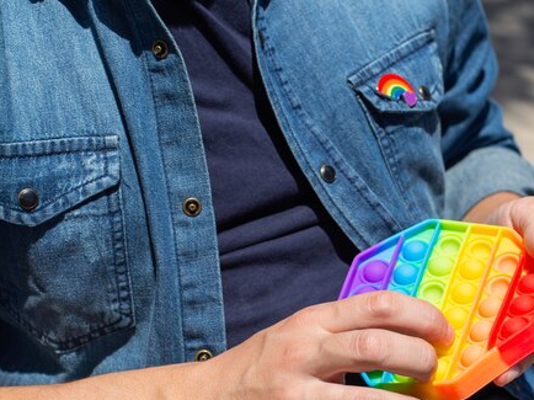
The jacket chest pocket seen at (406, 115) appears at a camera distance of 1.182 metres.
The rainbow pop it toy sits 1.032 metres from the camera.
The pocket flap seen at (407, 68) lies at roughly 1.196 metres from the camera.
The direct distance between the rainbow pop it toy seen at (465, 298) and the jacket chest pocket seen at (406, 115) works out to 0.200 metres.
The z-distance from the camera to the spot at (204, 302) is 1.088 metres.
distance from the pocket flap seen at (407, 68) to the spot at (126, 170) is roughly 0.235 metres
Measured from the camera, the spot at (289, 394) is 0.947 metres away.
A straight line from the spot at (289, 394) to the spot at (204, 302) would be 0.162 metres long.
